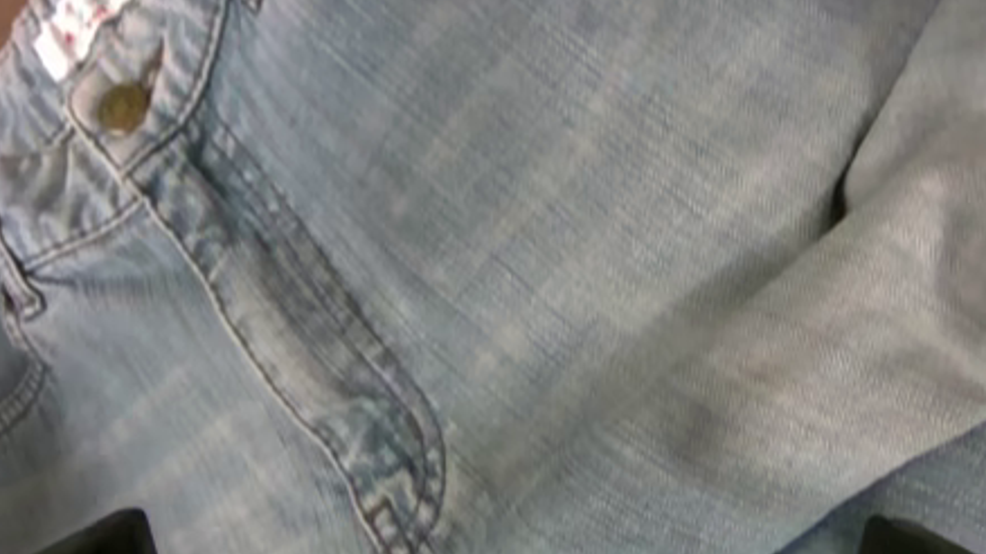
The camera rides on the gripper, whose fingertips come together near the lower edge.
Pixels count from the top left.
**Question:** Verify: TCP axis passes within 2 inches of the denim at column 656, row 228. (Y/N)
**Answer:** Y.

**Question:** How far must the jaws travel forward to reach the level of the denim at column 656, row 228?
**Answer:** Close to 9.0 centimetres.

